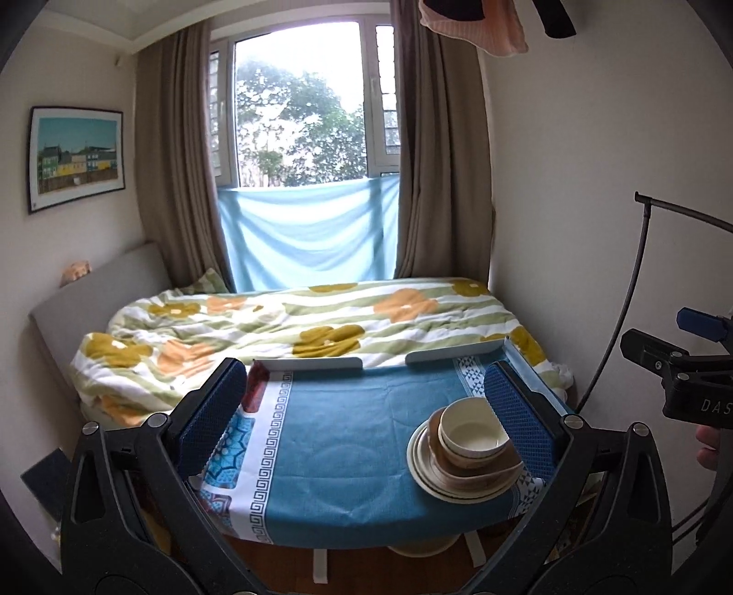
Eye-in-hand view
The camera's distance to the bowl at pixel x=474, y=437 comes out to 36.8 cm.
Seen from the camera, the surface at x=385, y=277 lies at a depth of 186.5 cm.
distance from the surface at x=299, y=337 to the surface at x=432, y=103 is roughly 137.0 cm
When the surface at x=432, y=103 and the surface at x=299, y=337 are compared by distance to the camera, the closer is the surface at x=299, y=337.
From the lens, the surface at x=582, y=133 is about 66.1 cm away.
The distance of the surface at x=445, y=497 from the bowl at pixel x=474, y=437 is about 10.8 cm.
